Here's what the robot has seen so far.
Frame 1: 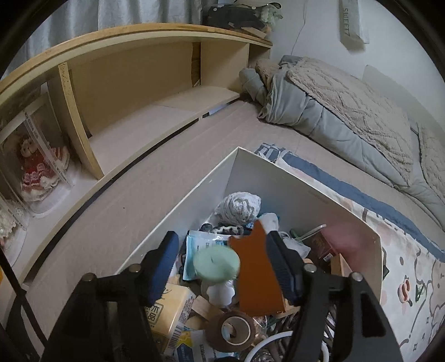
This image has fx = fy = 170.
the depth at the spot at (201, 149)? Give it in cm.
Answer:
Seen from the camera, the spot at (201, 149) lies at a depth of 40.7cm.
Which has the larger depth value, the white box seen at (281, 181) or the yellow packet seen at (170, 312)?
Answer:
When the white box seen at (281, 181) and the yellow packet seen at (170, 312) are compared by camera distance, the farther is the white box.
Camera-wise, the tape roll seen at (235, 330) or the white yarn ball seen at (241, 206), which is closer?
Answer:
Measured from the camera, the closer of the tape roll seen at (235, 330) and the white yarn ball seen at (241, 206) is the tape roll.
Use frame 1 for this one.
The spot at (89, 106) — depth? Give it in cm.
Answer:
Along the camera's viewing axis, the spot at (89, 106) is 35.3cm out.
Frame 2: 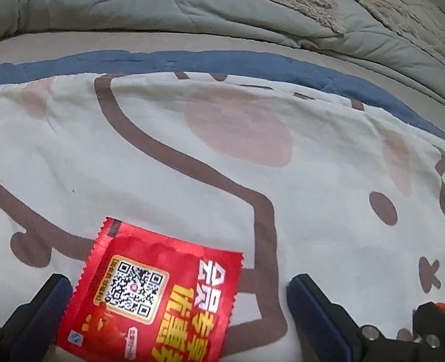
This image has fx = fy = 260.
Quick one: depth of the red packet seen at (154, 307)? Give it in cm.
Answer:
Looking through the camera, the red packet seen at (154, 307) is about 8.6cm away.
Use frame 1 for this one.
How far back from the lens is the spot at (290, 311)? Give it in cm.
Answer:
The spot at (290, 311) is at a depth of 12.9cm.
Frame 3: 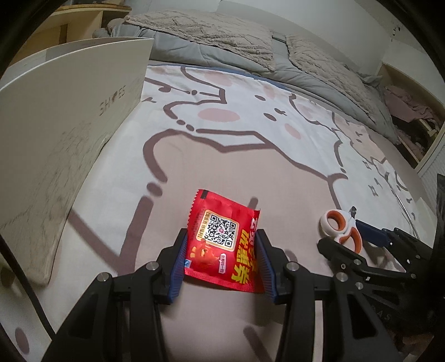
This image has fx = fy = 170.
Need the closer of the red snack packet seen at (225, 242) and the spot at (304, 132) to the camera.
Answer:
For the red snack packet seen at (225, 242) versus the spot at (304, 132), closer to the camera is the red snack packet seen at (225, 242).
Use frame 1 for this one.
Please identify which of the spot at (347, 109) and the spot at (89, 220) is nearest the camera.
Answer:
Depth-wise, of the spot at (347, 109) and the spot at (89, 220), the nearer is the spot at (89, 220).
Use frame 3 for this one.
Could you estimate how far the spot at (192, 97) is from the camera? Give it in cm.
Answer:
Measured from the camera, the spot at (192, 97) is 26.0cm away.
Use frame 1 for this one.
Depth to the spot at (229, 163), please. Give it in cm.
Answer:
By my estimate, the spot at (229, 163) is 21.5cm from the camera.
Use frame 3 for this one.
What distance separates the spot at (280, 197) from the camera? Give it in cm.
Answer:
The estimated depth of the spot at (280, 197) from the camera is 15.3cm.
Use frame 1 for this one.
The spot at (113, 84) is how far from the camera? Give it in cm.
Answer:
In camera coordinates, the spot at (113, 84) has a depth of 38.7cm.
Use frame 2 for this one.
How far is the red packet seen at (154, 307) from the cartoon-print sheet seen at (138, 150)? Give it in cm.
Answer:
The estimated distance from the cartoon-print sheet seen at (138, 150) to the red packet seen at (154, 307) is 8.1cm.
